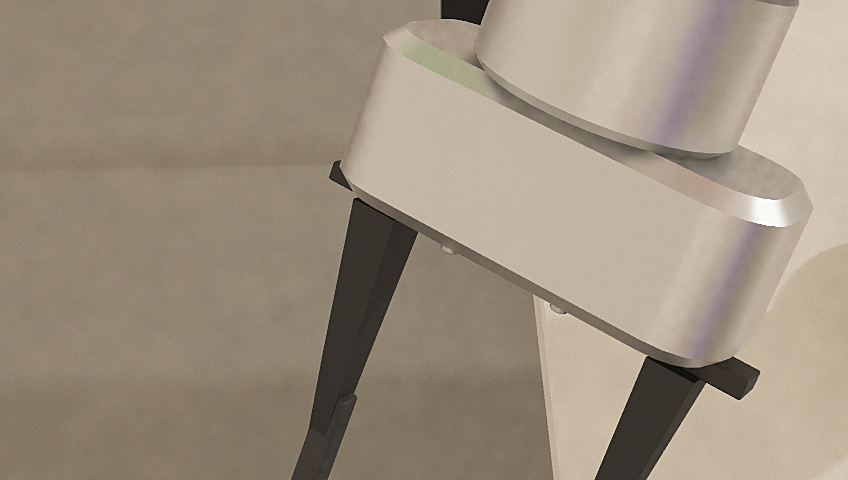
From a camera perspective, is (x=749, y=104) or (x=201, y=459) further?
(x=201, y=459)

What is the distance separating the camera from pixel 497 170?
37.1 centimetres

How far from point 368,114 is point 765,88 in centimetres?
60.2

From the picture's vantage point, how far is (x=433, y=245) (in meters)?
1.795

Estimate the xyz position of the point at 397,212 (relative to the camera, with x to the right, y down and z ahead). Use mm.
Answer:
(-7, -7, 389)

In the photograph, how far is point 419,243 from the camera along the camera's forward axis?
179.7cm

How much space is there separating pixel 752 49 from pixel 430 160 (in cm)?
8.6

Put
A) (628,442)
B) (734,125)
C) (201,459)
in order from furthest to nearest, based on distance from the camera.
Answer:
(201,459) → (628,442) → (734,125)

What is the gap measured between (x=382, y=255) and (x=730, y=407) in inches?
16.75

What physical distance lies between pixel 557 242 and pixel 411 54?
62 millimetres

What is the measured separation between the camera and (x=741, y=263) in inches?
13.83

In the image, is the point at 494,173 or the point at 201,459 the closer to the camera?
the point at 494,173

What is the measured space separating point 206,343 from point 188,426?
112mm

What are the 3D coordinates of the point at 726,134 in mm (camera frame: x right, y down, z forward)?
(75, -26, 362)

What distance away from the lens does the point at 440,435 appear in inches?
64.12

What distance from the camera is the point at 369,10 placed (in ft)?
6.741

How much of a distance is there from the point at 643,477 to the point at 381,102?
123 millimetres

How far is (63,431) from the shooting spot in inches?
64.13

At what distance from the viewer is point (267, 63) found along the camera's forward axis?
1988mm

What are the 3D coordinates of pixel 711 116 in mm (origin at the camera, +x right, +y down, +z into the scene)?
(69, -30, 354)

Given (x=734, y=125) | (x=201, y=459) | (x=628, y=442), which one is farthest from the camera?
(x=201, y=459)

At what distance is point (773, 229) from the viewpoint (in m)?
0.350
